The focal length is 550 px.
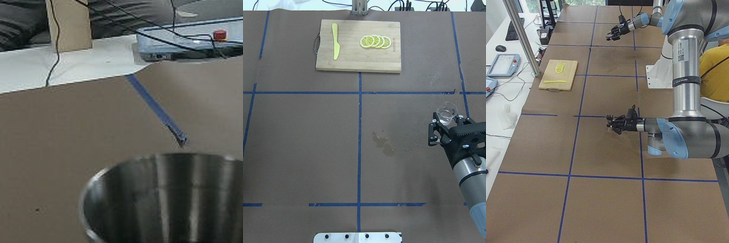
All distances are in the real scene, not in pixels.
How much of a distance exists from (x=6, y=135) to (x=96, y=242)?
43.9cm

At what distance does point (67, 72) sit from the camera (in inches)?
45.85

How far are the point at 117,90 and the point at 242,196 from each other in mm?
507

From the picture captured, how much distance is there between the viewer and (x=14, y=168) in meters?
0.514

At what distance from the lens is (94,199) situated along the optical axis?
186 millimetres

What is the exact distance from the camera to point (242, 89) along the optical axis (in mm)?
651

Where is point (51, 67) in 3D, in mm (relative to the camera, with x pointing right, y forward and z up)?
(-154, 1216, 118)

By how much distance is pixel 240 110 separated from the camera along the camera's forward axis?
58.8cm

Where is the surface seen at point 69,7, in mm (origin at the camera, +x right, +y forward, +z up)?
(-123, 1297, 269)

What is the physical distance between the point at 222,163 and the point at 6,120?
0.467m

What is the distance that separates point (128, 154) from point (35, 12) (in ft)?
3.861

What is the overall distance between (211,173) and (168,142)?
334 mm

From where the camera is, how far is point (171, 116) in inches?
23.37

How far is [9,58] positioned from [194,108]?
2.654 feet

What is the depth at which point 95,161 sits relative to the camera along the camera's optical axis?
509 millimetres

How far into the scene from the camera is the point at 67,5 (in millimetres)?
1294

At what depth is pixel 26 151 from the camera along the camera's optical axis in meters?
0.548

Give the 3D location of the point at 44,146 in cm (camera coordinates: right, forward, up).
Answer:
(-7.6, 55.3, -2.5)
